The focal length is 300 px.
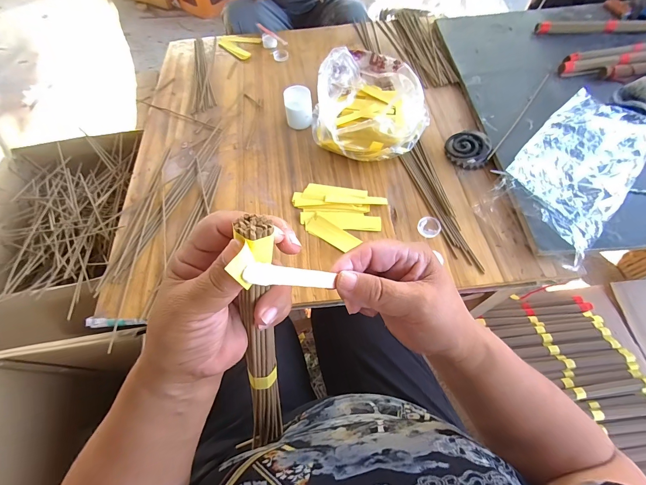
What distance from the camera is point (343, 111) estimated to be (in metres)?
0.632

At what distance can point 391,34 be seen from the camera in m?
0.787

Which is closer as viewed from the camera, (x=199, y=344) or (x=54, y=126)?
(x=199, y=344)

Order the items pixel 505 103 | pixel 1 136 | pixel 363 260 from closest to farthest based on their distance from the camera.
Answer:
pixel 363 260 < pixel 505 103 < pixel 1 136

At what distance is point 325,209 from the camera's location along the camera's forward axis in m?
0.534

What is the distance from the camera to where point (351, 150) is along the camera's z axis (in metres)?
0.559

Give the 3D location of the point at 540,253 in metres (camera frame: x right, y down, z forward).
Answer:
(0.341, 0.017, 0.467)

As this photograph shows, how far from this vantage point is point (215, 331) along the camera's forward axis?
0.571ft

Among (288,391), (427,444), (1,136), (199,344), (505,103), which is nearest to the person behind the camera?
(199,344)

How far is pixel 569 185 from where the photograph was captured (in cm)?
49.2

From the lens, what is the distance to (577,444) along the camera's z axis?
0.235 metres

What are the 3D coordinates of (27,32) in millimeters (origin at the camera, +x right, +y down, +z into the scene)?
(-1593, -1132, 1608)

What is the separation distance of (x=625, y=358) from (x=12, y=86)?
249.5 cm

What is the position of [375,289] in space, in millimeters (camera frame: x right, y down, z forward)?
(33, 30, 189)

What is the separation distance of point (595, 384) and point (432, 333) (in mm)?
801

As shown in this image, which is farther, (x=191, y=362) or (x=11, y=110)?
(x=11, y=110)

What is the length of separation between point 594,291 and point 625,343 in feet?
0.480

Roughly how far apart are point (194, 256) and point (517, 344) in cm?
87.1

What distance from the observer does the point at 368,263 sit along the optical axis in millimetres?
204

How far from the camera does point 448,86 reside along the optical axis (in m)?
0.674

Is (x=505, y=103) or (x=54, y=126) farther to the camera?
(x=54, y=126)

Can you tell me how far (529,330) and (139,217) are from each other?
3.070 feet

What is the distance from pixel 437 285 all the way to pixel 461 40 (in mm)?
821
